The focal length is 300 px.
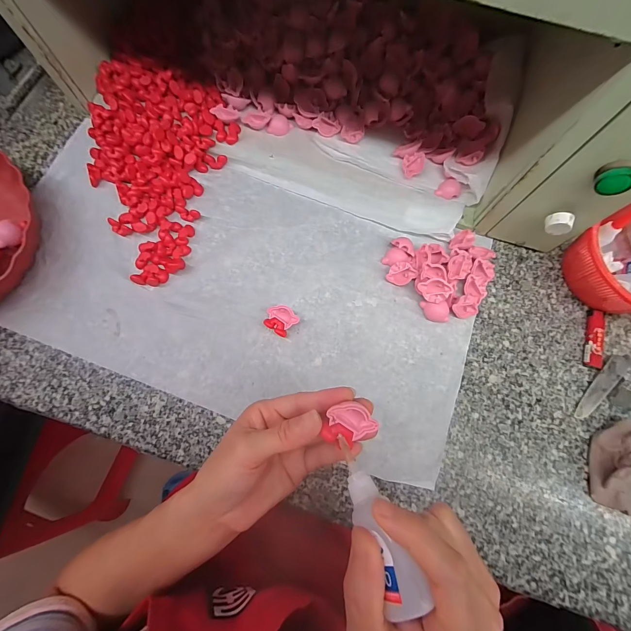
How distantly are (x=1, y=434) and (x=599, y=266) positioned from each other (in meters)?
0.849

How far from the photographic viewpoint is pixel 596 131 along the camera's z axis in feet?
0.824

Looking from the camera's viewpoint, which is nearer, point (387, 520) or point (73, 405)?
point (387, 520)

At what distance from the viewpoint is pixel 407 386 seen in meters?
0.361

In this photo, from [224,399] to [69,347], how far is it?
0.192m

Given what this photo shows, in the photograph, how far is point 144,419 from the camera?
33.8cm

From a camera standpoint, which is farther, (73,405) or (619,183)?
(73,405)

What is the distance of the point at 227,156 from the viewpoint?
41.8cm

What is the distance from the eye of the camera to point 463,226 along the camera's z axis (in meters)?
0.404

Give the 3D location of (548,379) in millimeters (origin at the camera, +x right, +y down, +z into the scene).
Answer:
(284, 78, 371)

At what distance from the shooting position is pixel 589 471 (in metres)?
0.344

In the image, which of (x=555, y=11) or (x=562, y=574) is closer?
(x=555, y=11)

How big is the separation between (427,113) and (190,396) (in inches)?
19.28

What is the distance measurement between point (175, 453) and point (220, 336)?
0.441 feet

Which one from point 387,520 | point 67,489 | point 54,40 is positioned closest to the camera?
point 387,520

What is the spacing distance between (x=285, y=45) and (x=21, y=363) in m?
0.513

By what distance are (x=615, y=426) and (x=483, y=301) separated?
19.8cm

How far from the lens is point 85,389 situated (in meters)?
0.344

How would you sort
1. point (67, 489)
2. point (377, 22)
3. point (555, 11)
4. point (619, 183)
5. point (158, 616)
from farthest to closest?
point (67, 489), point (377, 22), point (619, 183), point (158, 616), point (555, 11)

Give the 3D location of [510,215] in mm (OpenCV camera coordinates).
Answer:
(235, -121, 366)

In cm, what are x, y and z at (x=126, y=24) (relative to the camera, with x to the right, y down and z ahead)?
(-25.6, -39.5, 41.3)

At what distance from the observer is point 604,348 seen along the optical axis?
0.381 meters

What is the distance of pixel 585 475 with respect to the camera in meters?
0.343
